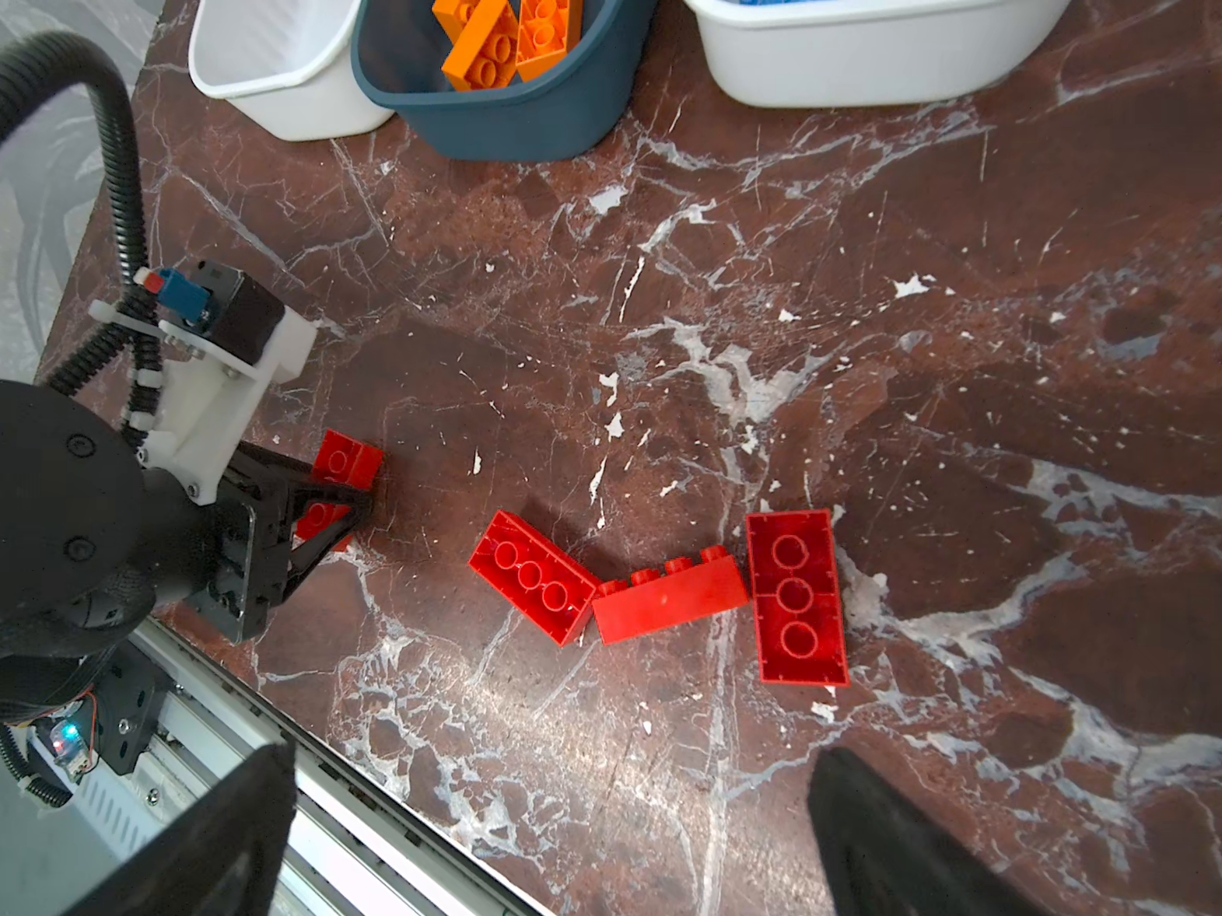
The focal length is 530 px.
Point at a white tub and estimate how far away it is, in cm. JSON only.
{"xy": [815, 53], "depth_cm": 22.1}
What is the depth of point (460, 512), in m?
0.304
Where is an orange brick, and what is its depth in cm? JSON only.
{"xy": [478, 66], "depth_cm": 31.4}
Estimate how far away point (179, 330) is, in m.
0.210
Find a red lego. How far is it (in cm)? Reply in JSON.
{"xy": [794, 571], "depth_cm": 21.6}
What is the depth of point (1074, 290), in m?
0.209
